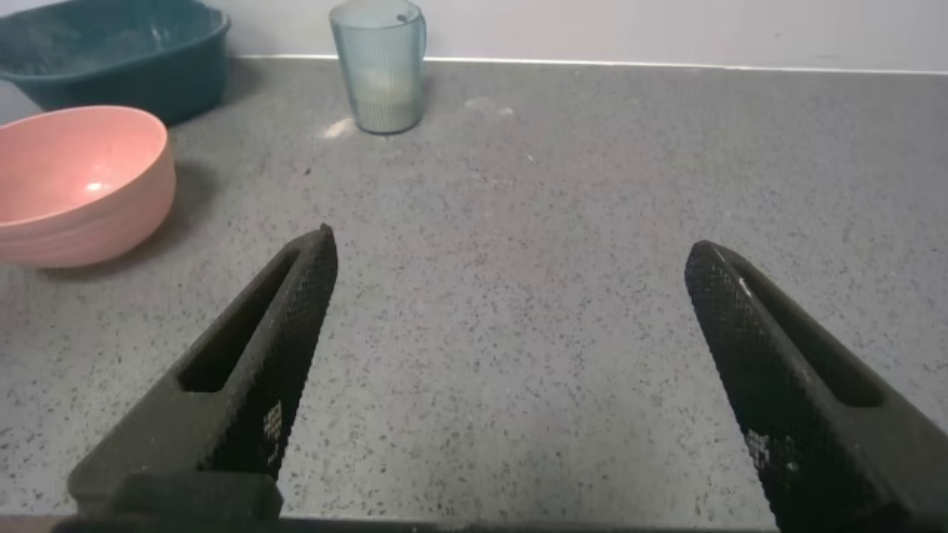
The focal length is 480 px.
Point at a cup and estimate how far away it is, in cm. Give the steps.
Position in the image: (379, 30)
Opposite edges: (342, 67), (421, 67)
Size in the image = 421 - 342 = 79 px
Actual size: about 7.3 cm
Distance = focal length * actual size / size in the image = 480 * 7.3 / 79 = 44.4 cm
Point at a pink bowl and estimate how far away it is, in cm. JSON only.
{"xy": [86, 162], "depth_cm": 38.6}
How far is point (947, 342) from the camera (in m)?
0.323
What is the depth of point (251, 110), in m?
0.527
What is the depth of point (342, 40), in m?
0.427
